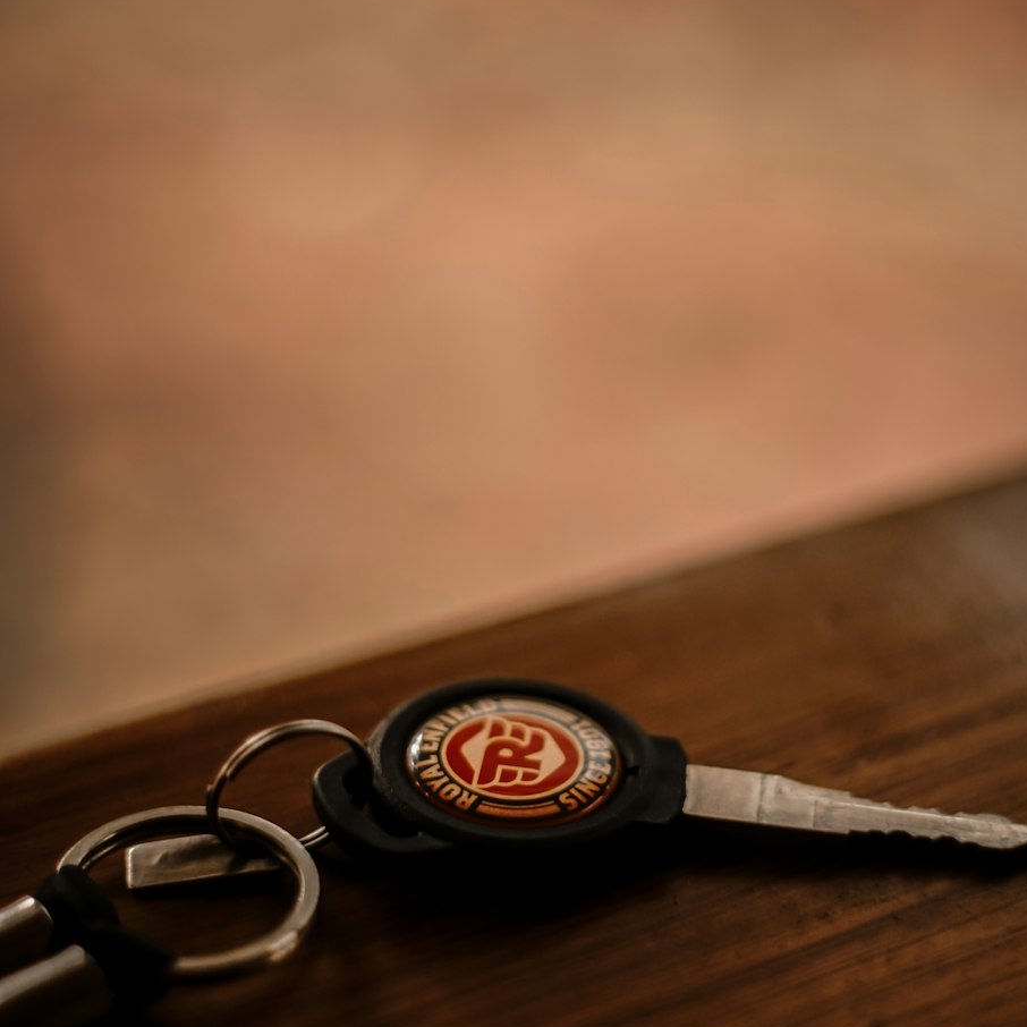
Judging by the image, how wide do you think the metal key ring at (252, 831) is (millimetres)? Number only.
25

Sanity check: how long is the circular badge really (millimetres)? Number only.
24

